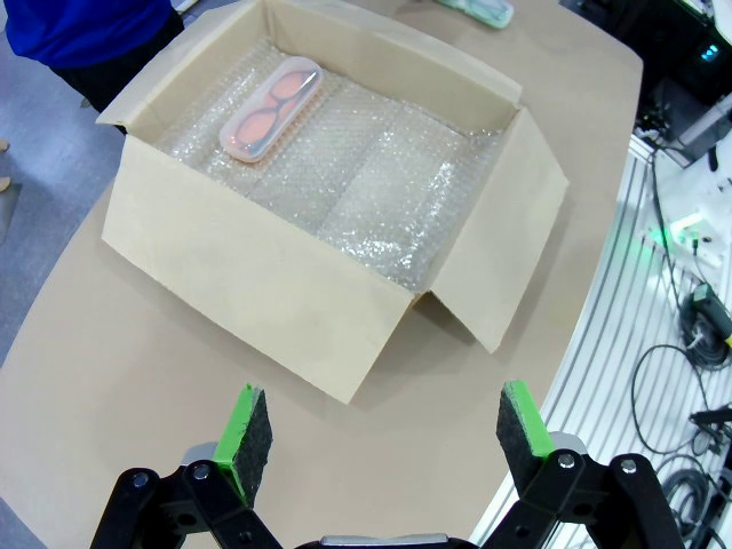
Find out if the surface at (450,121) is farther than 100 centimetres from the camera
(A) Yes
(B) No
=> B
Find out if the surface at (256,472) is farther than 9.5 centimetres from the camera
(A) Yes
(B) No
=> A
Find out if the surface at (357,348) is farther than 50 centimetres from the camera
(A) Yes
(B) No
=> B
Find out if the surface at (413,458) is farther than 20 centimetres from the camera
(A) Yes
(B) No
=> A
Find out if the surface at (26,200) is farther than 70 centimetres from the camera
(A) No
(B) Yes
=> B
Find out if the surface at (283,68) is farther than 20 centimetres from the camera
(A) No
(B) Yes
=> B
